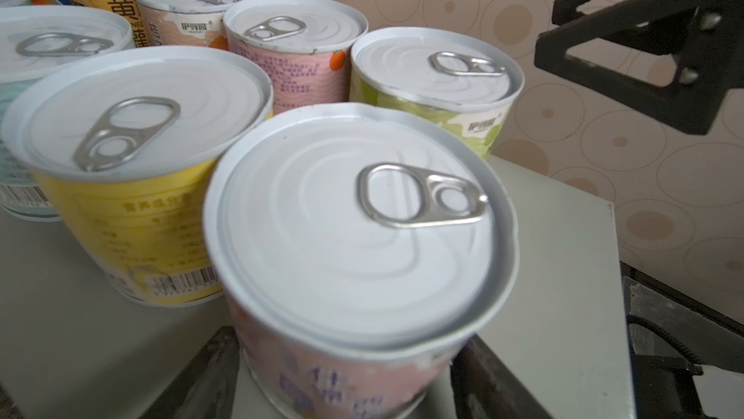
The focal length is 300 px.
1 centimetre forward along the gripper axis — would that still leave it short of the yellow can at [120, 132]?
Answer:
Yes.
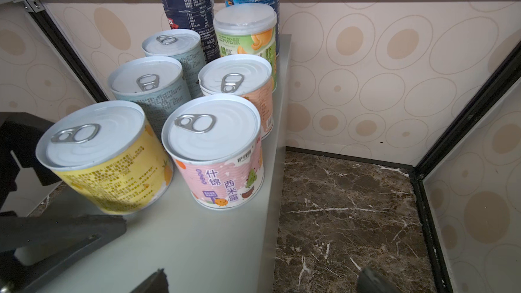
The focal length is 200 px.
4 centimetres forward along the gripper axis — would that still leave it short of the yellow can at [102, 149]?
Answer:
Yes.
